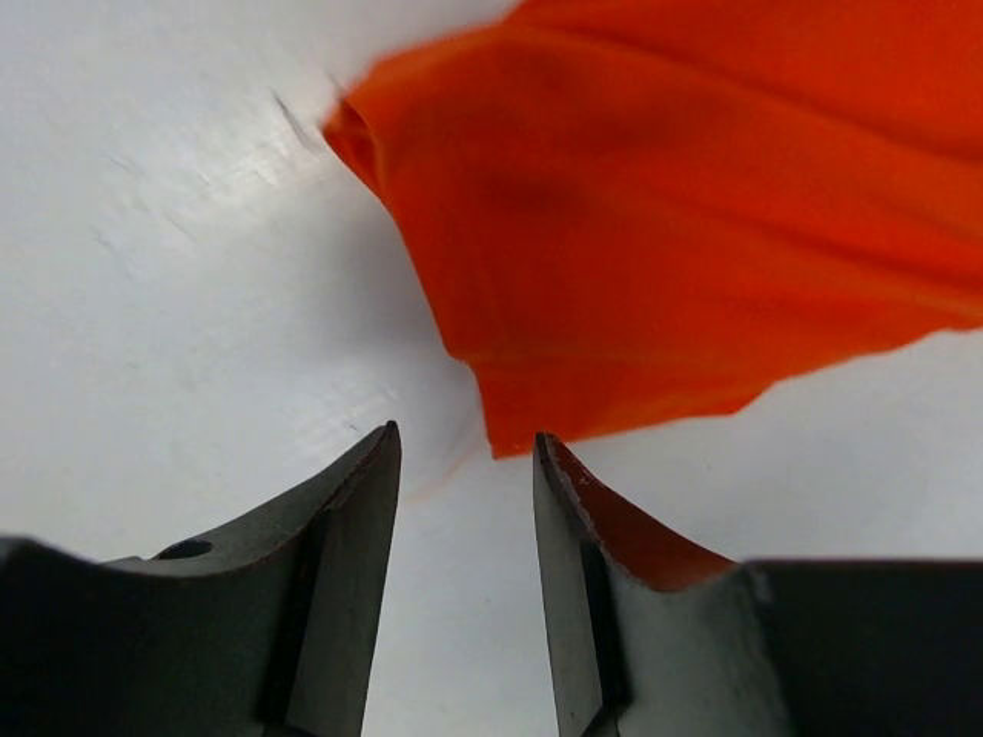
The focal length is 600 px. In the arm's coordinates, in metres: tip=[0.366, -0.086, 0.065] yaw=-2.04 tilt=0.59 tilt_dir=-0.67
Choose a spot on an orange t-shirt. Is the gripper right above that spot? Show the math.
Orange t-shirt: pixel (667, 208)
Spot straight below the gripper: (452, 379)
Gap right in the picture: about 0.065 m
Gap up in the picture: about 0.055 m
Picture right, in the arm's axes = (cos(yaw), sin(yaw)) = (cos(-2.04), sin(-2.04)) = (-0.452, -0.892)
Picture up, in the arm's axes = (-sin(yaw), cos(yaw)) = (0.892, -0.452)
Move = gap right * picture right + gap up * picture up = 0.065 * (-0.452, -0.892) + 0.055 * (0.892, -0.452) = (0.020, -0.083) m
Target = tip + move = (0.366, -0.086) + (0.020, -0.083) = (0.386, -0.169) m
Distance to move = sqrt(0.020^2 + (-0.083)^2) = 0.085 m
Lined up (within 0.02 m)? 0.085 >= 0.02, so no
